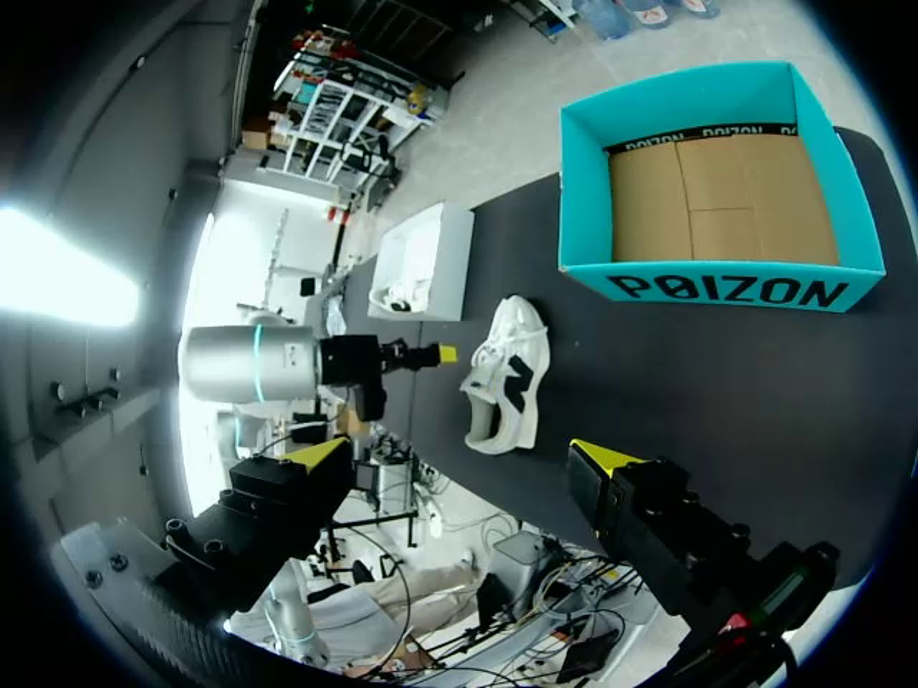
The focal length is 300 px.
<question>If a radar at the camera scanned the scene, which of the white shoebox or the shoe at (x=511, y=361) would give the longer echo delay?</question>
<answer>The white shoebox.</answer>
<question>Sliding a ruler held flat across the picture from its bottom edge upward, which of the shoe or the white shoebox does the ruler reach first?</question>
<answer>The shoe.</answer>
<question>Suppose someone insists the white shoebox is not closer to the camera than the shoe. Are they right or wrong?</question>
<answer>Right.</answer>
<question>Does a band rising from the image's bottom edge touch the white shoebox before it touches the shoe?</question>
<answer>No.</answer>
